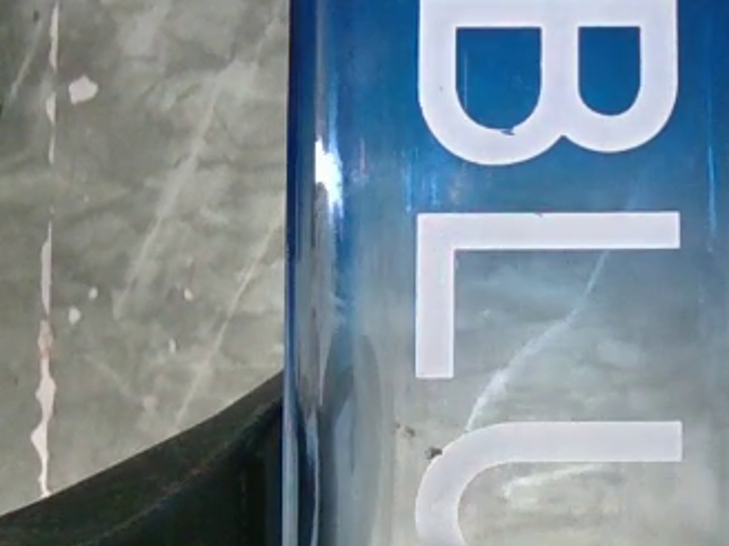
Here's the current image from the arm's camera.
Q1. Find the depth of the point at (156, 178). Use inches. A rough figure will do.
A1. Around 11 in.

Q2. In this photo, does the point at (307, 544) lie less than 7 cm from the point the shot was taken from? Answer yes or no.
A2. No.

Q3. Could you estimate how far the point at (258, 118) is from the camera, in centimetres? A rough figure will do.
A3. Around 25 cm.

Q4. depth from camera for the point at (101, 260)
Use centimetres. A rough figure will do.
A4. Around 28 cm.

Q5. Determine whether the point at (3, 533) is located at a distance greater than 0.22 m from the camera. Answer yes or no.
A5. No.

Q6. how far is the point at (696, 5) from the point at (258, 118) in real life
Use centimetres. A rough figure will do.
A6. Around 16 cm.

